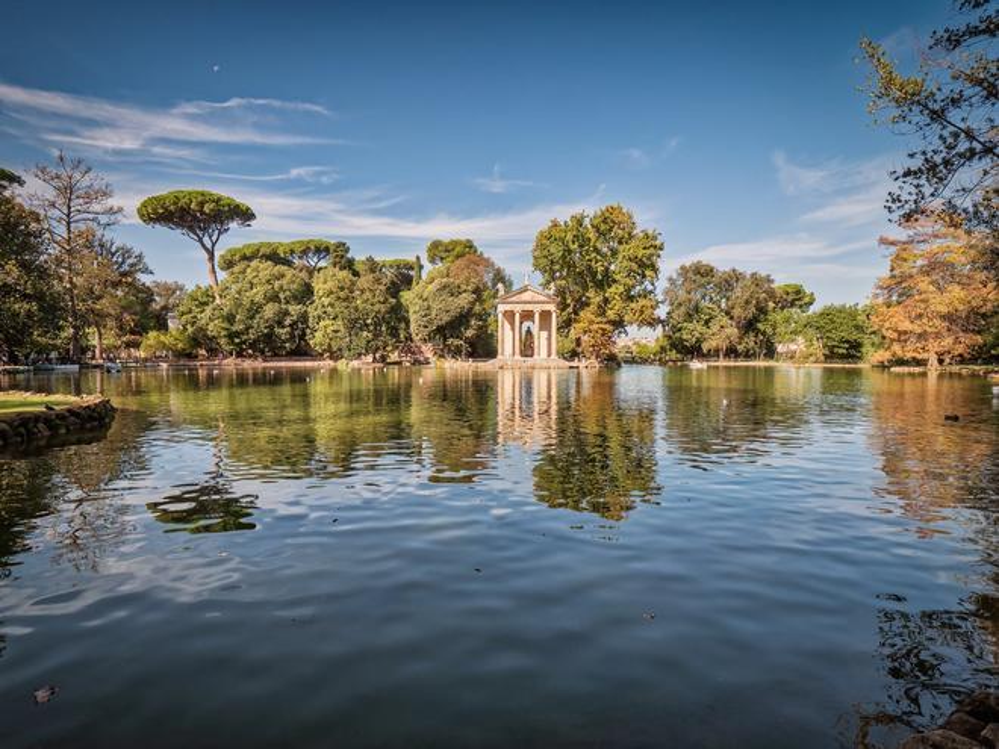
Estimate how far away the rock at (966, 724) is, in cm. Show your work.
Edge pixels: (948, 717), (982, 731)
True size ≈ 26.5 cm
Size in pixels = √((982 − 948)² + (731 − 717)²) = 37 px
Focal length ≈ 670 px
Distance = focal length × true size / size in pixels = 670 × 26.5 / 37 = 479.9 cm
